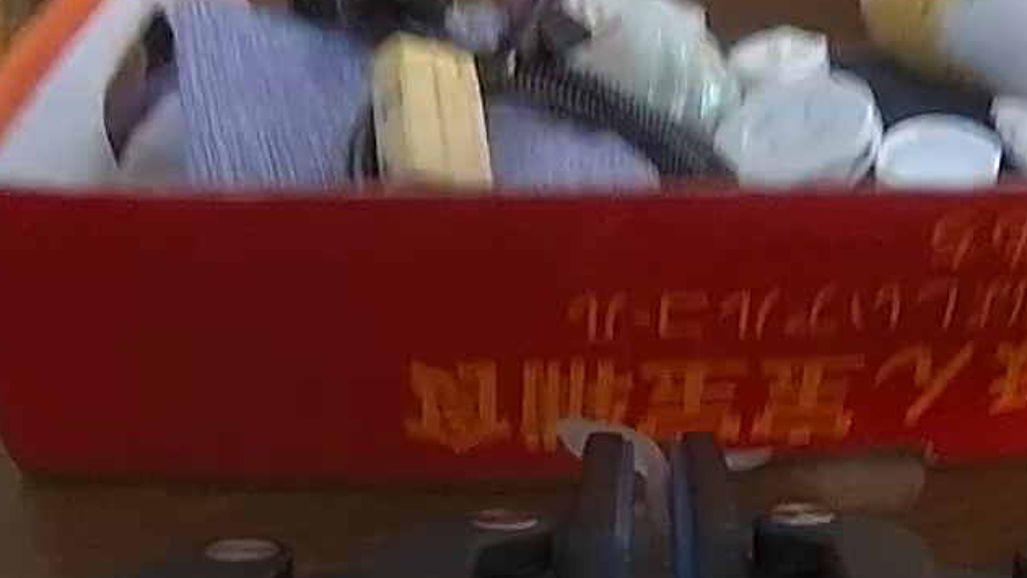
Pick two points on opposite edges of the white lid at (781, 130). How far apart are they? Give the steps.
Physical size ~ 4.0 cm
Edges: (715, 135), (880, 125)
Apparent size = sqrt((880 - 715)**2 + (135 - 125)**2) = 165 px
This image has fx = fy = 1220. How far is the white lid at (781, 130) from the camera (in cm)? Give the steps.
Depth = focal length * physical size / apparent size = 1220 * 4.0 / 165 = 29.6 cm
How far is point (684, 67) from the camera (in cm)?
29.4
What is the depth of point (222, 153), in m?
0.25
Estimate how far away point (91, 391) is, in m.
0.21
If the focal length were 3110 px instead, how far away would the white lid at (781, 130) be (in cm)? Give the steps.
Depth = focal length * physical size / apparent size = 3110 * 4.0 / 165 = 75.4 cm
